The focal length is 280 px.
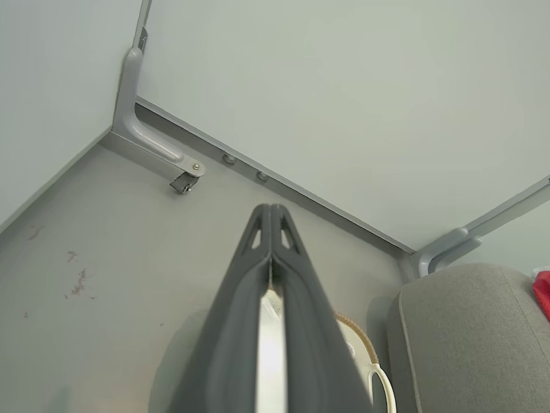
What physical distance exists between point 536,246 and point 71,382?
1163 millimetres

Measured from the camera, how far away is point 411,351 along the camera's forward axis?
571mm

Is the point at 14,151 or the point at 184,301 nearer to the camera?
the point at 14,151

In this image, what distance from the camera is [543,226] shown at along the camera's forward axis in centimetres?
77.7

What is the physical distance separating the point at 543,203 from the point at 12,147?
1098mm

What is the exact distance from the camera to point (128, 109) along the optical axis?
521mm

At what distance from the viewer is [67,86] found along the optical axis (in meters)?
0.335

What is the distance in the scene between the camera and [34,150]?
33.8 centimetres

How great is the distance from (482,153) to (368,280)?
0.433 m

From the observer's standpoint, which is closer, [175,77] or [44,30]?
[44,30]

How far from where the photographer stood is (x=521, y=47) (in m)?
0.493

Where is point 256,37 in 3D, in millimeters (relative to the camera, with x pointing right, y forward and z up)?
(-36, 527, 330)

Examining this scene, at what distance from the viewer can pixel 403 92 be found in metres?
0.575

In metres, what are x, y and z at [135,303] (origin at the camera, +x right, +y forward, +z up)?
(-0.238, 0.466, -0.166)

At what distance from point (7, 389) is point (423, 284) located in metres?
0.744

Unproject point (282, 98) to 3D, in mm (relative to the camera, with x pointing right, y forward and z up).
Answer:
(17, 609, 240)

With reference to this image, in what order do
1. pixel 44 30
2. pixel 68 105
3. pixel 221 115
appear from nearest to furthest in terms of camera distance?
pixel 44 30 → pixel 68 105 → pixel 221 115

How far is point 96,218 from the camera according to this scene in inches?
20.09

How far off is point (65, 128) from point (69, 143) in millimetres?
38

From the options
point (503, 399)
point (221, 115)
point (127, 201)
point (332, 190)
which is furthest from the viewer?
point (332, 190)

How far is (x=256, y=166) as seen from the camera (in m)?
0.745

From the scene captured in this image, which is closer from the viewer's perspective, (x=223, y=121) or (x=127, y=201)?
(x=127, y=201)

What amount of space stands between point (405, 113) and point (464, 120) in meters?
0.126
